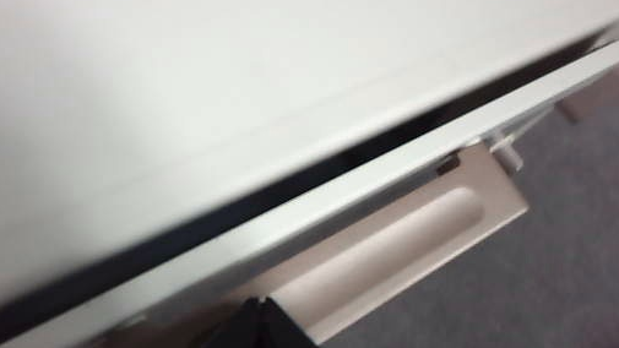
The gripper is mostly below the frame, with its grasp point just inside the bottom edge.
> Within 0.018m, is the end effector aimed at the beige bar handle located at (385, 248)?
No
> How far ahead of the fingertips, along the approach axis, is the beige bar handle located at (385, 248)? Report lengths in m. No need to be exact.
0.03
